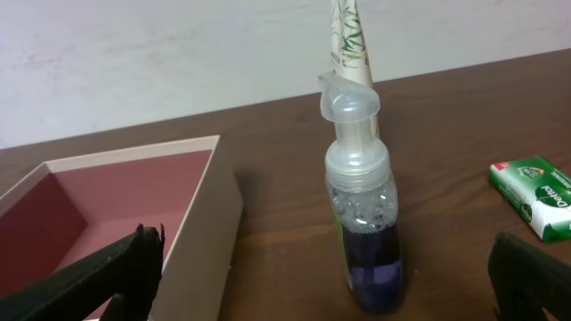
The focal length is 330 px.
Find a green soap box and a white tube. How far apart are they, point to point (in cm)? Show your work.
Green soap box: pixel (549, 196), depth ≈ 28.7 cm
White tube: pixel (348, 39), depth ≈ 28.8 cm
Difference across the image ≈ 22.2 cm
Depth difference = 28.8 - 28.7 = 0.1 cm
Straight-line distance = √(difference across the image² + depth difference²) = √(22.2² + 0.1²) = 22.2 cm
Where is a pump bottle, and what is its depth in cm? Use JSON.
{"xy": [360, 207], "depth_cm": 20.0}
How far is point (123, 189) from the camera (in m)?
0.352
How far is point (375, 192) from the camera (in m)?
0.198
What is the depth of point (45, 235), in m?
0.327
